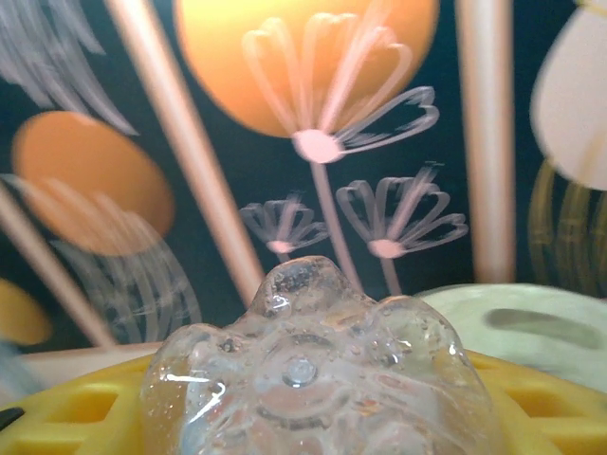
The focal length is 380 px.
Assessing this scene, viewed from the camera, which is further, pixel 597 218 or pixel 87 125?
pixel 87 125

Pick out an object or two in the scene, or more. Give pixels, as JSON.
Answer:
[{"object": "clear lobed-base plastic bottle", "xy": [318, 379]}]

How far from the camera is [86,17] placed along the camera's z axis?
0.415m

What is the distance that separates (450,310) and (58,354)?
2.610 ft

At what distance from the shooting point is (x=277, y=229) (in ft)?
1.729

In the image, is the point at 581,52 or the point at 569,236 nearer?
the point at 581,52

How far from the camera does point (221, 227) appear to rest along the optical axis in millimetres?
539

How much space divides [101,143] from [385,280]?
434 millimetres

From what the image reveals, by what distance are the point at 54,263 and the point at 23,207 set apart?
109mm

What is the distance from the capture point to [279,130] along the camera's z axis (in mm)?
451

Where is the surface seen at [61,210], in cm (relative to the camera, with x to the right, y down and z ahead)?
(-36.9, -3.1, 56.7)

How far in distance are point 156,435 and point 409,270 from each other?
0.499 meters

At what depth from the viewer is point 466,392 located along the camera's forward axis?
67 mm

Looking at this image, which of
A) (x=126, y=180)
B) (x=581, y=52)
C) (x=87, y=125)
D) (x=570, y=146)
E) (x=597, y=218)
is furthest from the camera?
(x=126, y=180)

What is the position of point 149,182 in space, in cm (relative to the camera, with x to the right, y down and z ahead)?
(-21.3, -6.8, 51.7)

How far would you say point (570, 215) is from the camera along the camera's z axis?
0.453 meters

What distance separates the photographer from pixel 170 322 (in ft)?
2.178

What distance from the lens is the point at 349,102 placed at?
42.2 centimetres
